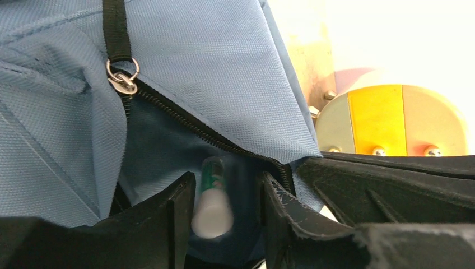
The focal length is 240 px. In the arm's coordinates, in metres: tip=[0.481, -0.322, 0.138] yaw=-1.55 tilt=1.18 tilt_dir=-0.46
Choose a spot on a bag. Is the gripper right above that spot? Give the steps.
Bag: at (101, 141)
Where the gripper would land: (215, 176)
Offset right in the picture ≈ -0.069 m
Offset up in the picture ≈ 0.016 m
Picture right, in the arm's axes = (cos(yaw), sin(yaw)) = (cos(-1.55), sin(-1.55)) = (0.021, -1.000)
Picture up, in the arm's axes = (-sin(yaw), cos(yaw)) = (1.000, 0.021)
Move = offset right · picture right + offset up · picture up = -0.069 · (0.021, -1.000) + 0.016 · (1.000, 0.021) = (0.015, 0.069) m
Goal = tip + move = (0.481, -0.322) + (0.015, 0.069) = (0.496, -0.253) m
Length of the move = √(0.015² + 0.069²) = 0.071 m
Lined up (within 0.02 m)? 0.071 ≥ 0.02, so no
